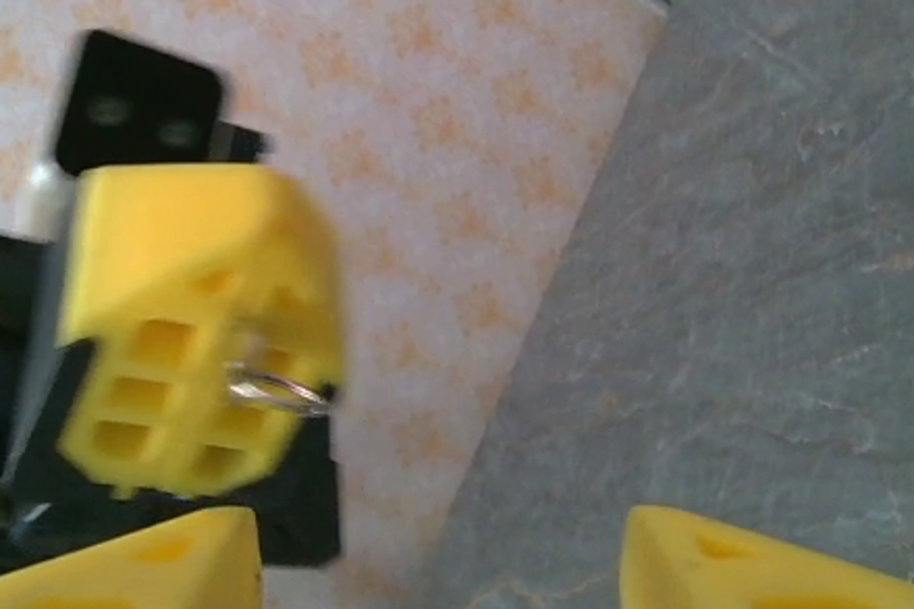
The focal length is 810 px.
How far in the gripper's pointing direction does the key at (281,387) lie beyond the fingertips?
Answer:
4.8 cm.
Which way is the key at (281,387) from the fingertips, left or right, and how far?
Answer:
Left 2.8 cm.
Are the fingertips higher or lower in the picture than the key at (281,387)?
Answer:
Lower.
